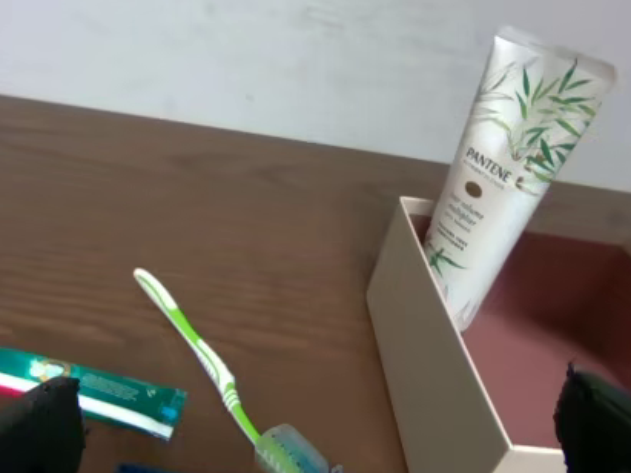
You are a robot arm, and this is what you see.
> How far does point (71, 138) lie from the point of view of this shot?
about 0.500 m
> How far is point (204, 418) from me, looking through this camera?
about 0.276 m
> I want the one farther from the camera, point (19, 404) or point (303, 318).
point (303, 318)
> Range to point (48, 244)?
about 0.363 m
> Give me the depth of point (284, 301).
about 0.370 m
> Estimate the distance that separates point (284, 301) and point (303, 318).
about 0.020 m
